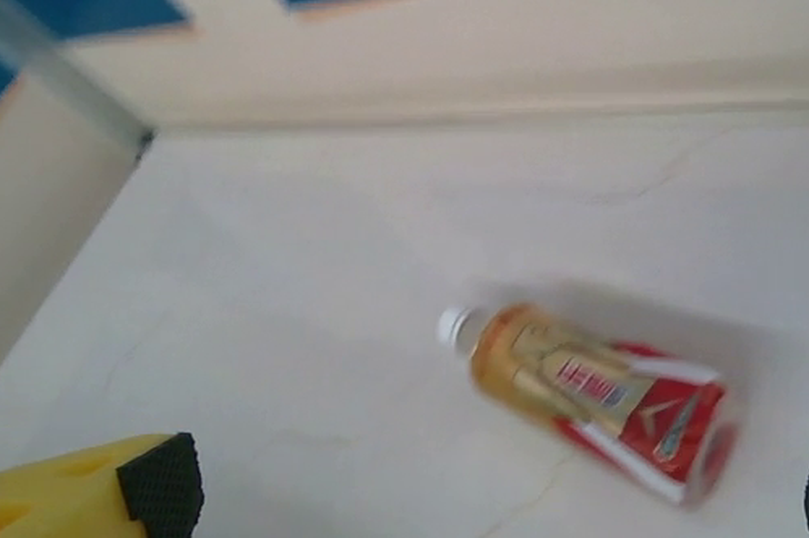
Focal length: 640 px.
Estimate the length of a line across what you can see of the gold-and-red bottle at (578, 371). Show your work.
True size ≈ 17.3 cm
Opposite edges: (468, 308), (727, 456)
Size in the image = √((727 − 468)² + (456 − 308)²) = 298 px
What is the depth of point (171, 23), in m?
0.62
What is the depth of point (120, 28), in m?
0.66
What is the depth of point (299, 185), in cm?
61.9
